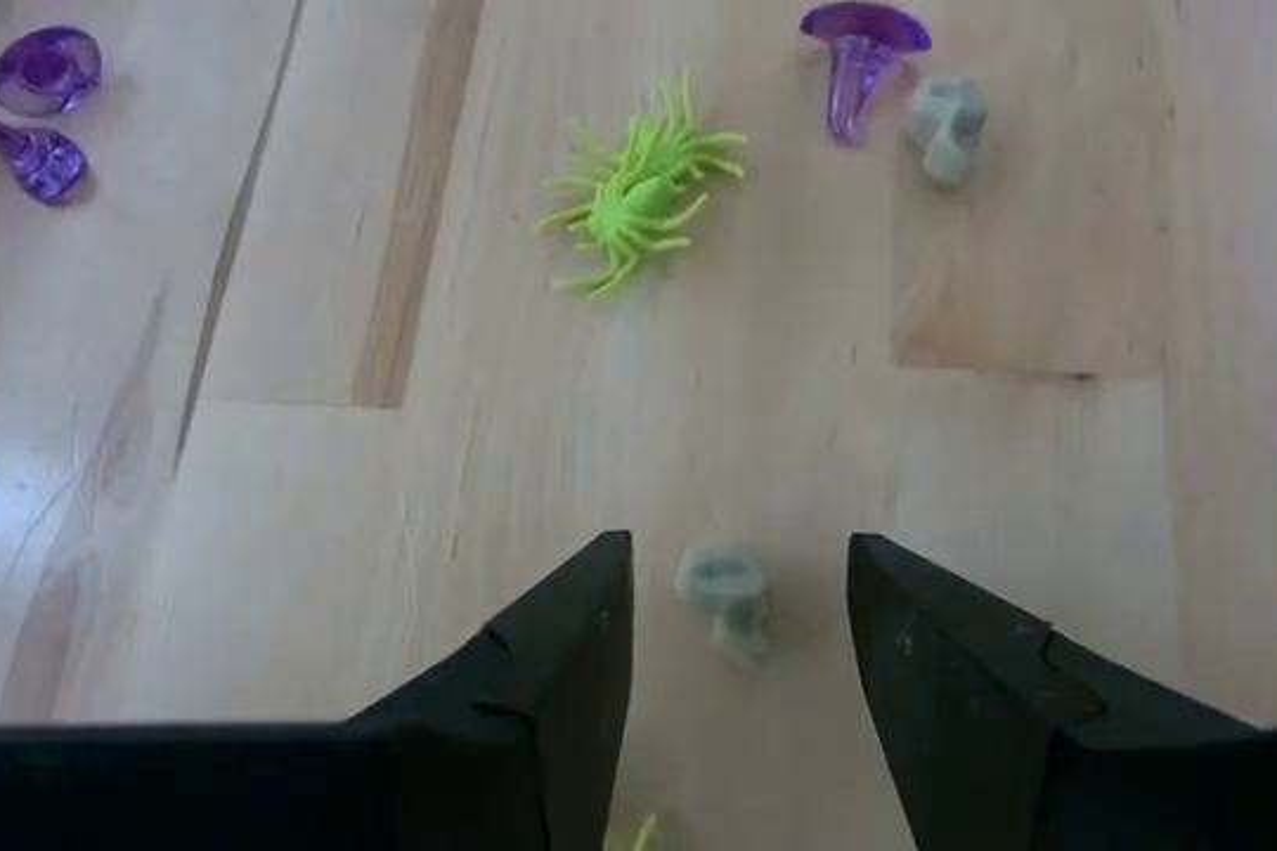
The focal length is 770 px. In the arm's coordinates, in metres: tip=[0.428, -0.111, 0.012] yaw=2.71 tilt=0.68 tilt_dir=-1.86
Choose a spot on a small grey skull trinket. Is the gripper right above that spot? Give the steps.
Small grey skull trinket: at (727, 599)
Going straight down, the gripper lands at: (747, 579)
Offset right in the image ≈ -0.003 m
Offset up in the image ≈ -0.003 m
Image right, in the arm's axes = (cos(yaw), sin(yaw)) = (cos(2.71), sin(2.71)) = (-0.908, 0.418)
Image up, in the arm's axes = (-sin(yaw), cos(yaw)) = (-0.418, -0.908)
Move = offset right * image right + offset up * image up = -0.003 * (-0.908, 0.418) + (-0.003) * (-0.418, -0.908) = (0.004, 0.001) m
Target = tip + move = (0.428, -0.111) + (0.004, 0.001) = (0.432, -0.110) m
Length of the move = sqrt(0.004^2 + 0.001^2) = 0.004 m
Lined up (within 0.02 m)? 0.004 < 0.02, so yes
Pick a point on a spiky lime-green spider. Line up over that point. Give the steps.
Spiky lime-green spider: at (639, 204)
Going straight down, the gripper lands at: (747, 579)
Offset right in the image ≈ -0.016 m
Offset up in the image ≈ 0.066 m
Image right, in the arm's axes = (cos(yaw), sin(yaw)) = (cos(2.71), sin(2.71)) = (-0.908, 0.418)
Image up, in the arm's axes = (-sin(yaw), cos(yaw)) = (-0.418, -0.908)
Move = offset right * image right + offset up * image up = -0.016 * (-0.908, 0.418) + 0.066 * (-0.418, -0.908) = (-0.013, -0.067) m
Target = tip + move = (0.428, -0.111) + (-0.013, -0.067) = (0.415, -0.178) m
Length of the move = sqrt((-0.013)^2 + (-0.067)^2) = 0.068 m
Lined up to begin with (within 0.02 m)? 0.068 >= 0.02, so no
